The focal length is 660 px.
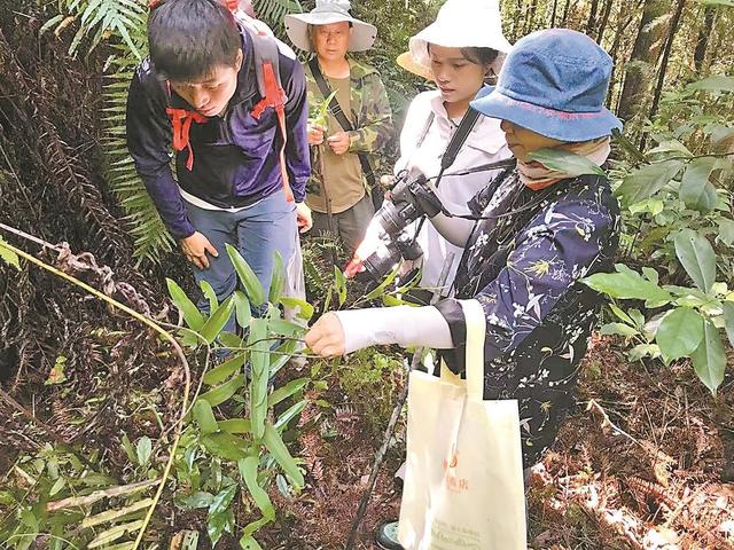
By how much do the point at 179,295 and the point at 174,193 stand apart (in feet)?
3.33

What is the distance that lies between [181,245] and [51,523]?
125 cm

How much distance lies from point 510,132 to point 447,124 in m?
0.83

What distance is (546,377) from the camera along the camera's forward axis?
159 cm

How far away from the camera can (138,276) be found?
2.62m

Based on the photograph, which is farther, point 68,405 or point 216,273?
point 216,273

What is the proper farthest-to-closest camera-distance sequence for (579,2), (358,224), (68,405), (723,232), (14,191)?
(579,2), (358,224), (14,191), (68,405), (723,232)

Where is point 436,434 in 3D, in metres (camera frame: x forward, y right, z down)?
(1.42, 0.15, 0.34)

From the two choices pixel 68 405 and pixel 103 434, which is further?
pixel 68 405

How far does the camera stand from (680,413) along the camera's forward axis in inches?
107

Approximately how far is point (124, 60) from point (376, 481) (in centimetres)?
184

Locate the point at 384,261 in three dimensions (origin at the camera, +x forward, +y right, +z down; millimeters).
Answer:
(2107, 57, -42)

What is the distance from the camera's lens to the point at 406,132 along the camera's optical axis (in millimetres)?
2457

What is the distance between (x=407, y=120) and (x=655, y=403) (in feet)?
5.27

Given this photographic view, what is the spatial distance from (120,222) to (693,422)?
252 centimetres

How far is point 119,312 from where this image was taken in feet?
5.45

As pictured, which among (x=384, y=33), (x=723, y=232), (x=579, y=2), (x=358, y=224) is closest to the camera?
(x=723, y=232)

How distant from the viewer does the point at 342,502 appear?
2266 mm

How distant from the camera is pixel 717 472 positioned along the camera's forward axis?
100 inches

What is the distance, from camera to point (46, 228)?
2.57 meters

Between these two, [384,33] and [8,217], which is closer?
[8,217]

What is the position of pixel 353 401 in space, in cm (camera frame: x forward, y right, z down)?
(267, -5, 51)

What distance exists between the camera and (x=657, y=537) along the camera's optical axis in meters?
2.31
